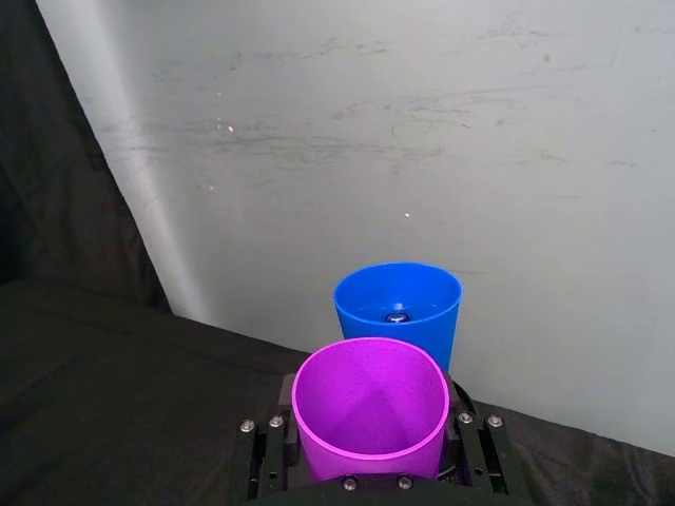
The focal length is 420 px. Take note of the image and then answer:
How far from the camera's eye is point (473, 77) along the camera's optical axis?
0.521m

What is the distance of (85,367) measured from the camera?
47.3 centimetres

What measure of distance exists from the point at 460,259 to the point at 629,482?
1.287ft

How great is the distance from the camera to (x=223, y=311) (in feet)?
3.380

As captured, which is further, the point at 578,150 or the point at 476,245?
the point at 476,245

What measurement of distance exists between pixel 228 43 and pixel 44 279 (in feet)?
1.648

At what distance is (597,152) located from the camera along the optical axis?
0.495 metres

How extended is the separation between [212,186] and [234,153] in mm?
103

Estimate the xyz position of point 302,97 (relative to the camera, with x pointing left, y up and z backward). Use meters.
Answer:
(0.054, 0.244, -0.646)

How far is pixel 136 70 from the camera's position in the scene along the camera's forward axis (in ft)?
2.570

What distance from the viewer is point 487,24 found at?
1.600 ft

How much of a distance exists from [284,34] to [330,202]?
0.268m

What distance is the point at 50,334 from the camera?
0.541 m

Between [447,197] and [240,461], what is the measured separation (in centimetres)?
54.1

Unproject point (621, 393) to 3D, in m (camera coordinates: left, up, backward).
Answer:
(-0.434, -0.214, -0.626)

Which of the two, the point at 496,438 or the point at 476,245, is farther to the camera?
the point at 476,245

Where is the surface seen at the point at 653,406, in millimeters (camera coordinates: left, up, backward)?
(-471, -228, -613)

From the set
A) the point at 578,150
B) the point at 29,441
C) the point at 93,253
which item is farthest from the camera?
the point at 93,253

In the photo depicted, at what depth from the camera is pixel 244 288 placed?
941mm

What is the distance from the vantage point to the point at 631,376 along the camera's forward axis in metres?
0.607

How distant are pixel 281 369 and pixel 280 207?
1.330 feet

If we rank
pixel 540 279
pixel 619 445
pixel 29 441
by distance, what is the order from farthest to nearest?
pixel 540 279 → pixel 29 441 → pixel 619 445

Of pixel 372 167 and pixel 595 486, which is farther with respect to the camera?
pixel 372 167
